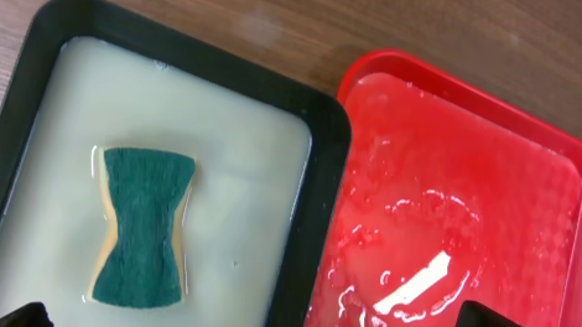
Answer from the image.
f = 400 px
How far is the surface at (281, 134) located from the surface at (331, 58) (centimetres)? A rough figure will do. Format: JSON

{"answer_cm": 7}

How far is the surface at (450, 322) located from the surface at (394, 152) (centimetres)? A rough figure will do. Format: JSON

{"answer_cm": 15}

How far is the surface at (206, 268) located from the surface at (301, 159) (centimetres)? A rough figure will do. Format: JSON

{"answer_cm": 10}

